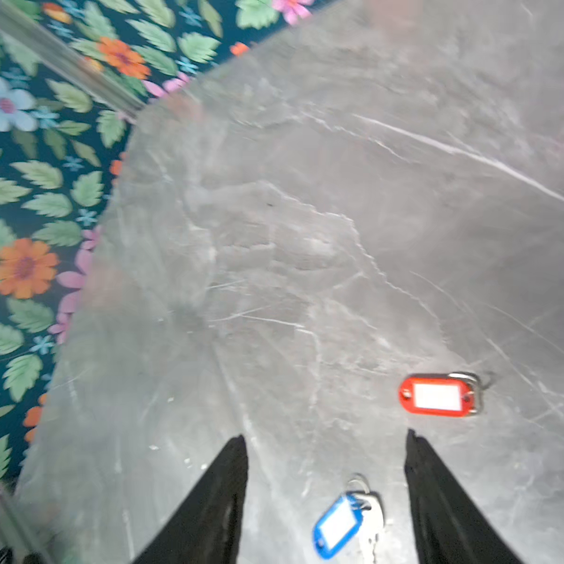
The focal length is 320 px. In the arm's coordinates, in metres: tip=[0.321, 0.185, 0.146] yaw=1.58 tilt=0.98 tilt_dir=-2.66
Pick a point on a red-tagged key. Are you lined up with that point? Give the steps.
Red-tagged key: pixel (437, 395)
Where the gripper would land if lowered vertically: (446, 424)
Offset right in the image ≈ -0.003 m
Offset up in the image ≈ 0.016 m
Image right, in the arm's axes = (cos(yaw), sin(yaw)) = (cos(1.58), sin(1.58)) = (-0.009, 1.000)
Image up, in the arm's axes = (-sin(yaw), cos(yaw)) = (-1.000, -0.009)
Move = offset right × image right + offset up × image up = -0.003 × (-0.009, 1.000) + 0.016 × (-1.000, -0.009) = (-0.016, -0.003) m
Target = tip + move = (0.321, 0.185) + (-0.016, -0.003) = (0.305, 0.182) m
Length of the move = √((-0.016)² + (-0.003)²) = 0.016 m
Lined up (within 0.02 m)? 0.016 < 0.02, so yes
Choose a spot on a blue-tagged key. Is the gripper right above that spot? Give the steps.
Blue-tagged key: pixel (339, 524)
Where the gripper would land if lowered vertically: (446, 424)
Offset right in the image ≈ -0.082 m
Offset up in the image ≈ -0.063 m
Image right, in the arm's axes = (cos(yaw), sin(yaw)) = (cos(1.58), sin(1.58)) = (-0.009, 1.000)
Image up, in the arm's axes = (-sin(yaw), cos(yaw)) = (-1.000, -0.009)
Move = offset right × image right + offset up × image up = -0.082 × (-0.009, 1.000) + (-0.063) × (-1.000, -0.009) = (0.064, -0.081) m
Target = tip + move = (0.321, 0.185) + (0.064, -0.081) = (0.385, 0.104) m
Length of the move = √(0.064² + (-0.081)²) = 0.103 m
Lined up (within 0.02 m)? 0.103 ≥ 0.02, so no
